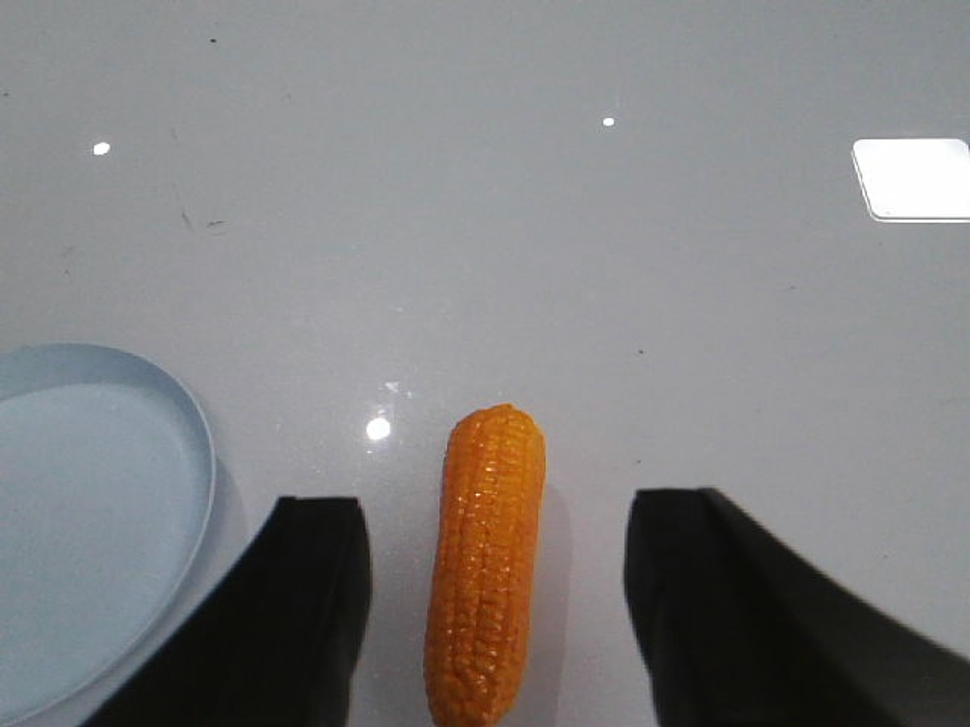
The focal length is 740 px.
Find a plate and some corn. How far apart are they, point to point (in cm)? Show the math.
Plate: at (106, 443), depth ≈ 38.4 cm
Corn: at (476, 639), depth ≈ 27.4 cm
Difference in the image plane ≈ 19.8 cm
Depth difference = 38.4 - 27.4 = 11.0 cm
Total distance = √(difference in the image plane² + depth difference²) = √(19.8² + 11.0²) = 22.7 cm
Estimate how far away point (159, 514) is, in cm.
35.7
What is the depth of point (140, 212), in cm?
49.5
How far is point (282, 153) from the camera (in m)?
0.52
